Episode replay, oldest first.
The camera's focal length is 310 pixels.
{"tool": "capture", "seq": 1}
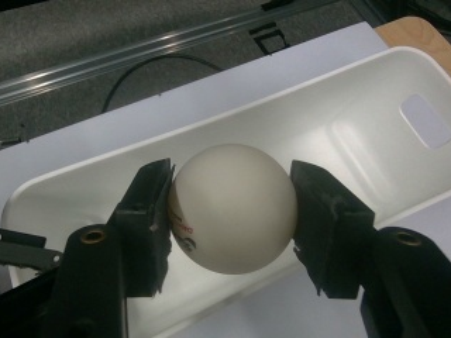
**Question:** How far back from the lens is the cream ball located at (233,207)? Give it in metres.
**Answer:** 0.082

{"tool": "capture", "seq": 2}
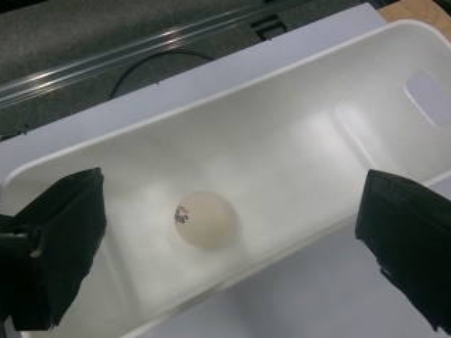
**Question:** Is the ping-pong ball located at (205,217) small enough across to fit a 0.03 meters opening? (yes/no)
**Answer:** no

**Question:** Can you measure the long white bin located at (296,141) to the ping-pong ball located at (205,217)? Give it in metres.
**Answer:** 0.105

